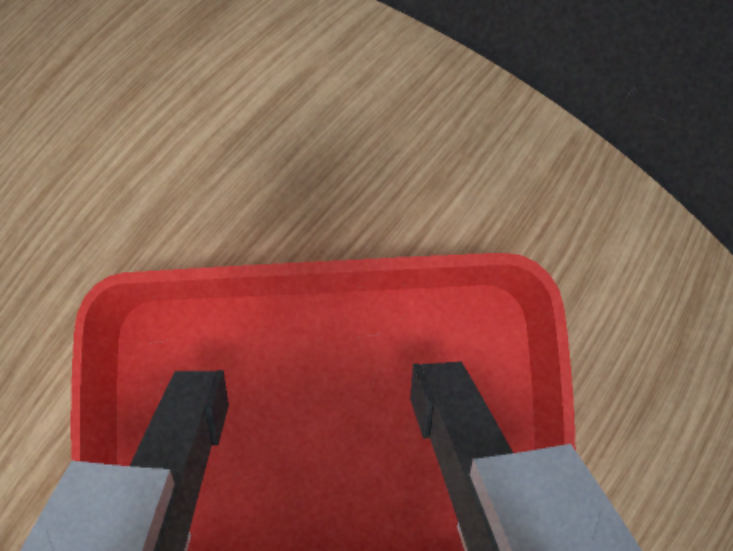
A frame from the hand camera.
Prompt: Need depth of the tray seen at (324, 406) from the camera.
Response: 15.4 centimeters

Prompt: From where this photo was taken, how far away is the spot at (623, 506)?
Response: 14.6 centimeters

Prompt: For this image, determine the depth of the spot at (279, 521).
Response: 14.2 centimeters

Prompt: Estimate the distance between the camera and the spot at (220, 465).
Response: 14.7 centimeters

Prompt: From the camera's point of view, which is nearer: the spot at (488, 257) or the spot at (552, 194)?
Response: The spot at (488, 257)

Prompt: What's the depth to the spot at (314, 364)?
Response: 15.8 centimeters

